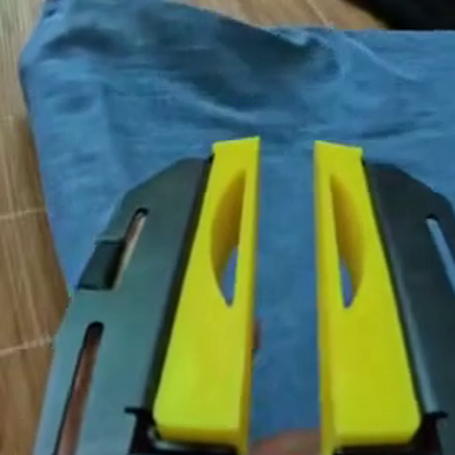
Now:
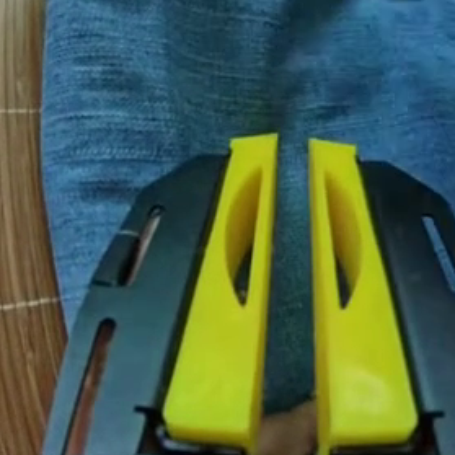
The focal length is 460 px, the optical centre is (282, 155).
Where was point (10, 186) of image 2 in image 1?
[27, 265]
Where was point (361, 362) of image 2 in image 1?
moved
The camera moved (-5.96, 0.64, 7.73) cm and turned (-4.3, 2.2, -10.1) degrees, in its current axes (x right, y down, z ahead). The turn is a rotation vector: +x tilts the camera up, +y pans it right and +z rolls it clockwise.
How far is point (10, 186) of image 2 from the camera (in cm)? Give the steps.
Match in image 1: (27, 265)
Lens distortion: too large to triangulate
Depth by eye ~ 16.5 cm
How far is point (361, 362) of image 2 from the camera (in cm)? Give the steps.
Match in image 1: it moved, so can't triangulate
Depth by eye ~ 7.1 cm
